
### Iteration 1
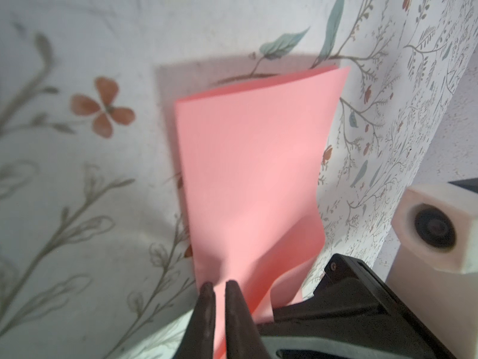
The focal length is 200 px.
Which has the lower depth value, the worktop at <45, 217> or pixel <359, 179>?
the worktop at <45, 217>
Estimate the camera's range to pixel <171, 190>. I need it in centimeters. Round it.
6 cm
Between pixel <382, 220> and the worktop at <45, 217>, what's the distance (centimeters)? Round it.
49 cm
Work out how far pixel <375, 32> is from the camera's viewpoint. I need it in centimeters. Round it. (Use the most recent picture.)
13 cm

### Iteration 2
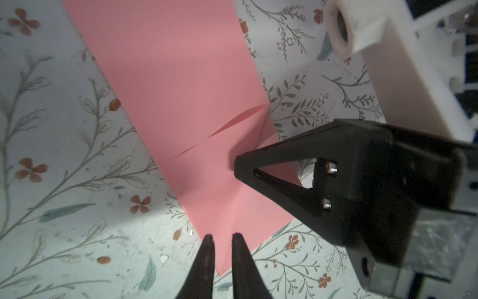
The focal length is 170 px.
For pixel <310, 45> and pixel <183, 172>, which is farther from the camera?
pixel <310, 45>
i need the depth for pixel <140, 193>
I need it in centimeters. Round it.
12 cm
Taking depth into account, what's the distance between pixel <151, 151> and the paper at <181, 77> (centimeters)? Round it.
5 cm

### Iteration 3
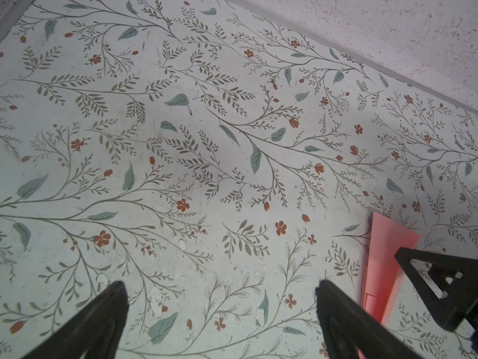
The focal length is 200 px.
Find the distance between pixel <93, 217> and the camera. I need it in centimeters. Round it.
21 cm
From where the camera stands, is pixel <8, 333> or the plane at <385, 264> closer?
pixel <8, 333>
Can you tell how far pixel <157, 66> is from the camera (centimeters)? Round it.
27 cm
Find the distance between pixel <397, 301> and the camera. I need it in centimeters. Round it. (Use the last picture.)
29 cm
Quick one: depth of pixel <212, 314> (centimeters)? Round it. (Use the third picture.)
22 cm
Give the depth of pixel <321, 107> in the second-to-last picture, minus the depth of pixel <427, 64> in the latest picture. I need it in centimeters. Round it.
-27 cm
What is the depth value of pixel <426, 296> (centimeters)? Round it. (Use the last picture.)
22 cm
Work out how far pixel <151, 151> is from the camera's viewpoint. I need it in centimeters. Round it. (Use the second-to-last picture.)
12 cm
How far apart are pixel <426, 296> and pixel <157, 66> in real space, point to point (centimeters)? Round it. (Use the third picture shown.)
40 cm
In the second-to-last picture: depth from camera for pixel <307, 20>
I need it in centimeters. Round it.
15 cm
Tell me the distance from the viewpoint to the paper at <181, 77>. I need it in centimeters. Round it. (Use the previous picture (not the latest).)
12 cm
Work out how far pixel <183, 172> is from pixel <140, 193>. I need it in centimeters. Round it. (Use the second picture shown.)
3 cm
